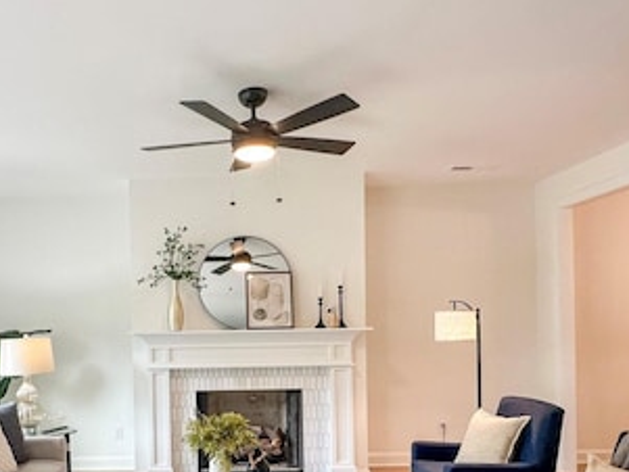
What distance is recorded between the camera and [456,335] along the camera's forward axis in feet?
15.1

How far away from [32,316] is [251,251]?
2359mm

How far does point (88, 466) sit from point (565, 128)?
488 cm

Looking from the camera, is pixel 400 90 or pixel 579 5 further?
pixel 400 90

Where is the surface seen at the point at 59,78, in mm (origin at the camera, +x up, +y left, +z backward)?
(801, 1324, -2982)

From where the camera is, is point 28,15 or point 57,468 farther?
point 57,468

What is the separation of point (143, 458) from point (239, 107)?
3069 mm

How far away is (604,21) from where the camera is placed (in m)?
2.88

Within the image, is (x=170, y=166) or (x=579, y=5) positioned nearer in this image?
(x=579, y=5)

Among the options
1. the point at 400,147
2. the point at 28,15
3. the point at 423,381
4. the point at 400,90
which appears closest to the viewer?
the point at 28,15

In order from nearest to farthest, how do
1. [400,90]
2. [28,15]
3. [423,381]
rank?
[28,15], [400,90], [423,381]

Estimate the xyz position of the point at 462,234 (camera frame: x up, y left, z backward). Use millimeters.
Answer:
(-43, -1360, -5973)

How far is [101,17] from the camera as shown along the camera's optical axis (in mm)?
2452

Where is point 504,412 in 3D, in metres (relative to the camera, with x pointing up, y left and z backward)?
(-1.22, -1.25, -4.07)

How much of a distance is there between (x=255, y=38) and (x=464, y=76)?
1.21 meters

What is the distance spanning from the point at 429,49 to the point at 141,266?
3.03 meters

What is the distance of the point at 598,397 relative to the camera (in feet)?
19.3

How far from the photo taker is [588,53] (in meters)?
3.21

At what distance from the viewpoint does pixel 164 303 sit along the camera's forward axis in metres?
4.95

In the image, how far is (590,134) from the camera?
15.1 feet

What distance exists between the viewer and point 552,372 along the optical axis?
5.61 meters

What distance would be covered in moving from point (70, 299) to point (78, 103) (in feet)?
9.03

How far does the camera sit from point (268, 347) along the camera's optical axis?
491cm
